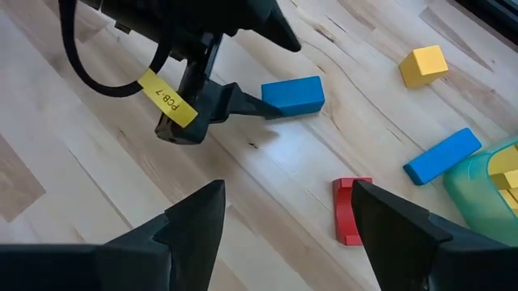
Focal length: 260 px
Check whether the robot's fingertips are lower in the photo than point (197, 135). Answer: Yes
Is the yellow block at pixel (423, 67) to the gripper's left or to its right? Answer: Right
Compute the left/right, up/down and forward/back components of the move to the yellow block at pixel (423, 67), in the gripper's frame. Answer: Right 15.3cm, up 3.8cm, forward 18.1cm
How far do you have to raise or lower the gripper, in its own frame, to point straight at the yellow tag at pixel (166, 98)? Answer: Up 2.6cm
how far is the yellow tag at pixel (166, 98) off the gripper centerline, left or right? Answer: Left 7.2cm
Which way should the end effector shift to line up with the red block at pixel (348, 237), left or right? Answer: Right
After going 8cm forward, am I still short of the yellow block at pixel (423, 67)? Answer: Yes
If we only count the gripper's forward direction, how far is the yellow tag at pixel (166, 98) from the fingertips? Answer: Approximately 7.1cm
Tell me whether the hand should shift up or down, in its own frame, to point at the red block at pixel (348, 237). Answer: Down
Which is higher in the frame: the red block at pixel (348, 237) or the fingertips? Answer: The fingertips
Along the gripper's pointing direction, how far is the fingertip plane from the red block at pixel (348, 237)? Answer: Approximately 9.6cm
